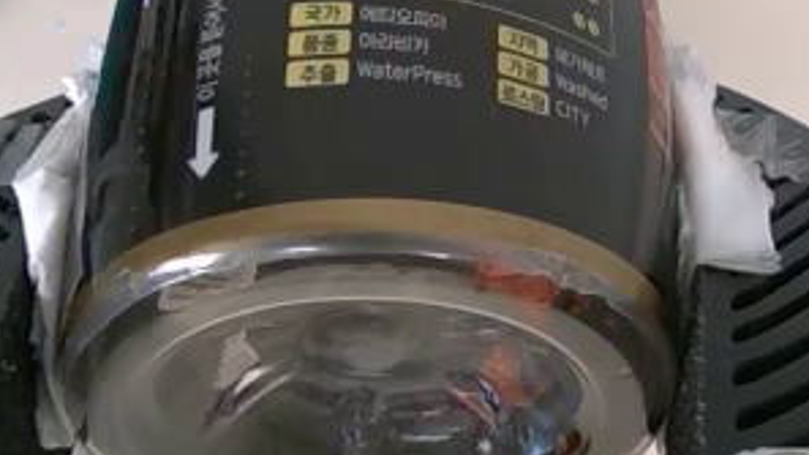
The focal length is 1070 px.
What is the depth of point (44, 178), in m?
0.098
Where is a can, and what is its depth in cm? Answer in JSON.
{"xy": [369, 309], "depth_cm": 8.8}
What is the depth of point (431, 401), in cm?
10.2
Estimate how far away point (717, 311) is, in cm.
8.6
